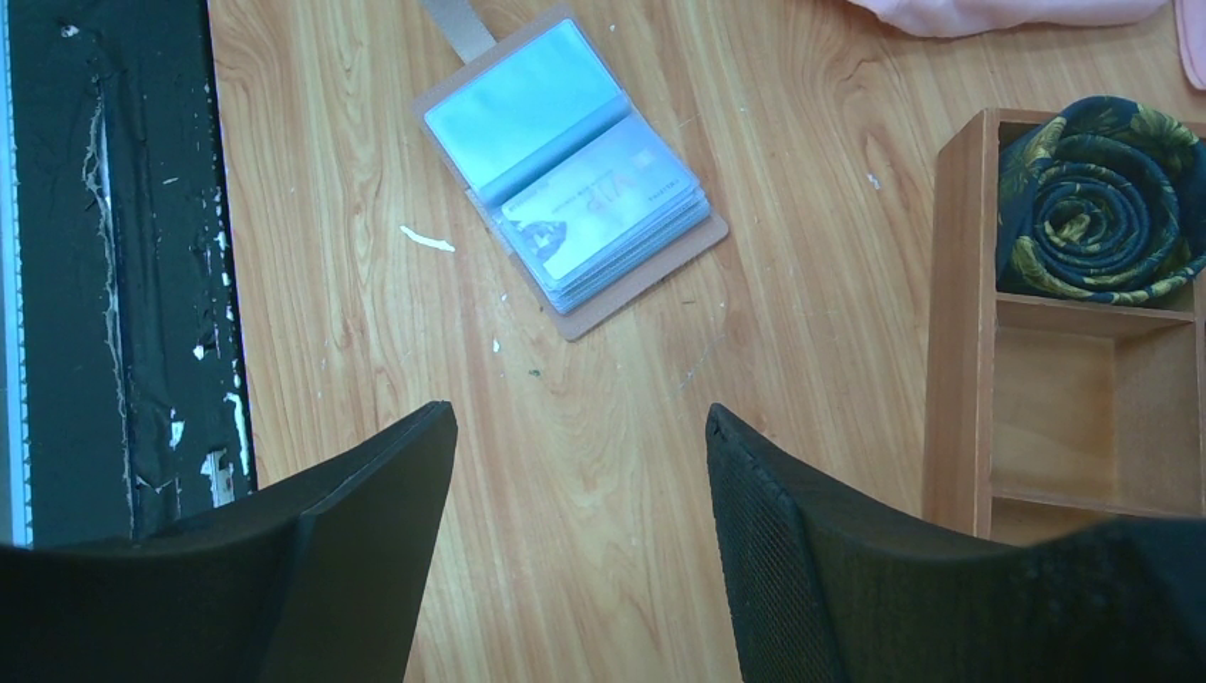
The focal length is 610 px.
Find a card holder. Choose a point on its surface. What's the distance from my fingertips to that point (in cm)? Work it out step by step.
Where the fingertips would meet: pixel (572, 418), depth ~ 14.9 cm
Card holder: pixel (588, 198), depth ~ 31.3 cm
Ahead = object depth - fingertip depth = 31.3 - 14.9 = 16.4 cm
Right of the fingertips ~ 0.1 cm
Down from the fingertips ~ -9.1 cm
Distance = sqrt(ahead**2 + right**2 + down**2) = sqrt(16.4**2 + 0.1**2 + (-9.1)**2) = 18.8 cm
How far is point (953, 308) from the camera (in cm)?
28.5
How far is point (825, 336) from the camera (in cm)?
31.1
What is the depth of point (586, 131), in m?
0.325
